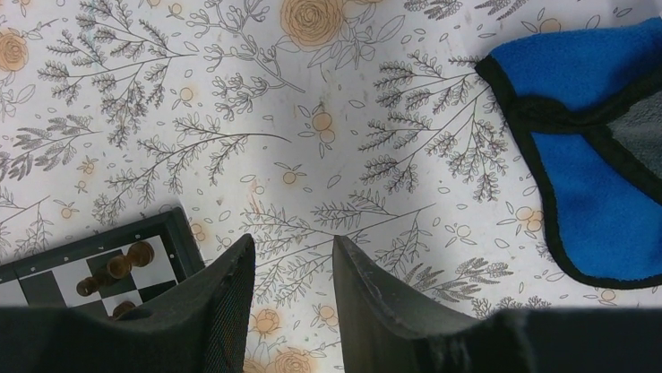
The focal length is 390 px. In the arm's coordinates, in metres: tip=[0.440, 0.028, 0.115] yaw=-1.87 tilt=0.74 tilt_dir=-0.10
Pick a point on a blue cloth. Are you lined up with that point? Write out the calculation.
Blue cloth: pixel (594, 157)
Spot straight below the gripper: (326, 199)
Offset right in the picture ≈ 0.145 m
Offset up in the picture ≈ 0.029 m
Picture right, in the arm's axes = (cos(yaw), sin(yaw)) = (cos(-1.87), sin(-1.87)) = (-0.295, -0.956)
Picture up, in the arm's axes = (-sin(yaw), cos(yaw)) = (0.956, -0.295)
Move = offset right × picture right + offset up × picture up = 0.145 × (-0.295, -0.956) + 0.029 × (0.956, -0.295) = (-0.015, -0.147) m
New position = tip + move = (0.440, 0.028) + (-0.015, -0.147) = (0.425, -0.119) m
Distance to move = √((-0.015)² + (-0.147)²) = 0.148 m
Lined up (within 0.02 m)? 0.148 ≥ 0.02, so no
